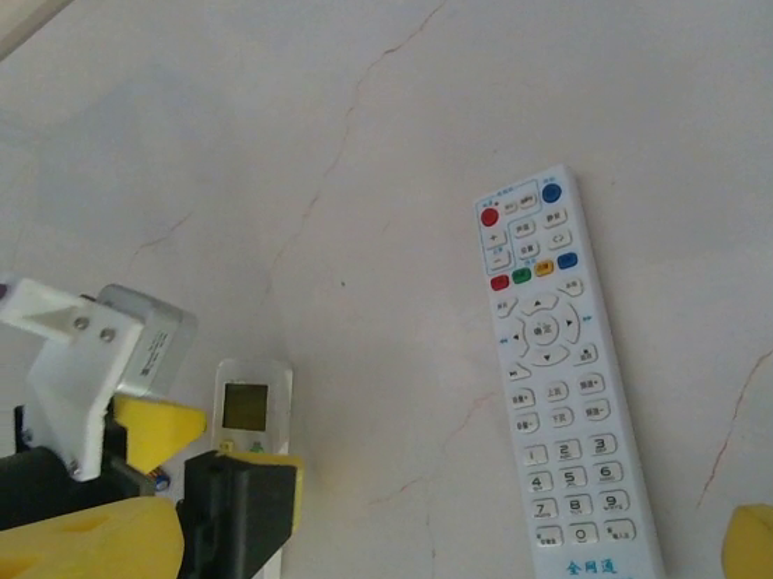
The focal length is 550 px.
To protect a centred gripper from the white remote control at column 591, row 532, on which side should a bumper pad go, left or right? Return JSON. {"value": "right"}
Where would you grab the white remote control, its right or left side, to pull it out toward the nearest side edge of the image? Return JSON. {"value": "right"}
